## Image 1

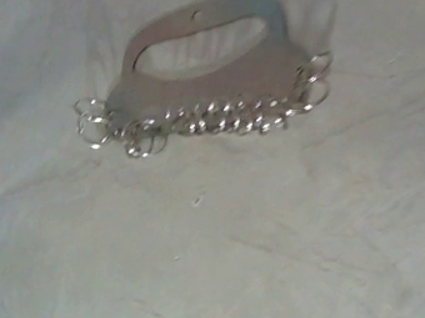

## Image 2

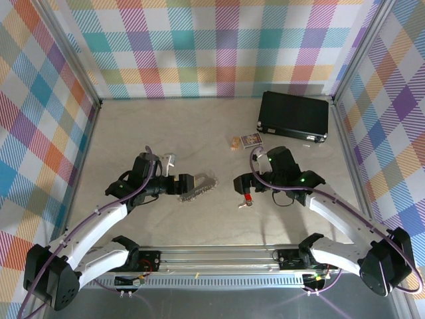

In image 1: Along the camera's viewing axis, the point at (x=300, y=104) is 26.2 cm out.
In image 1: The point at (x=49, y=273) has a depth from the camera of 35.1 cm.
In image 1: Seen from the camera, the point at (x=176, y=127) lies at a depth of 30.8 cm.
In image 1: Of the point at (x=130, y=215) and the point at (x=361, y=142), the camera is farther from the point at (x=130, y=215).
